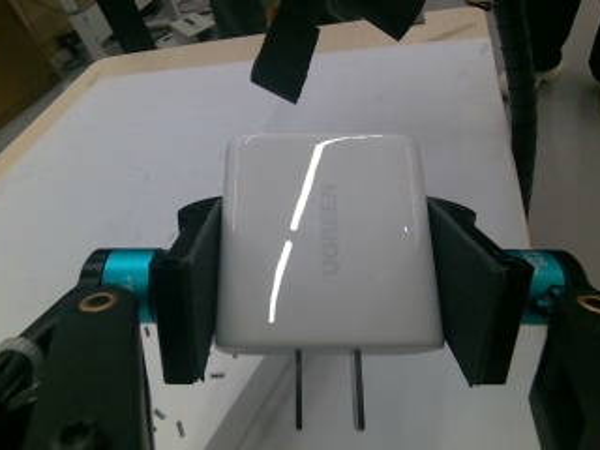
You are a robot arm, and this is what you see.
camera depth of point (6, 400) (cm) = 5.9
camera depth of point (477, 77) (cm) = 37.0
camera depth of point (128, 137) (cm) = 43.3
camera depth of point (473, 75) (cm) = 37.5
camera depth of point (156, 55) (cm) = 58.8
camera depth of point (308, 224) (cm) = 9.4
